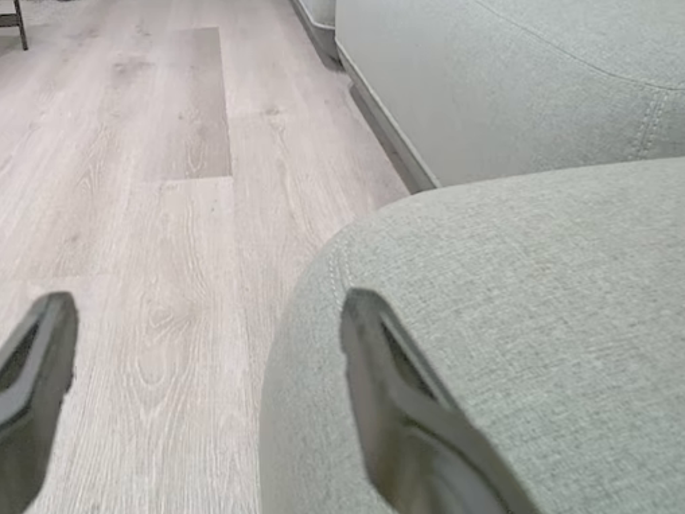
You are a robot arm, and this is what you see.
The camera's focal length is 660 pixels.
viewer distance to the surface at (322, 106) (meters) = 1.45
viewer distance to the surface at (57, 14) (meters) = 2.36
viewer distance to the surface at (222, 246) (meters) = 0.97
viewer distance to the surface at (361, 141) (meters) = 1.28
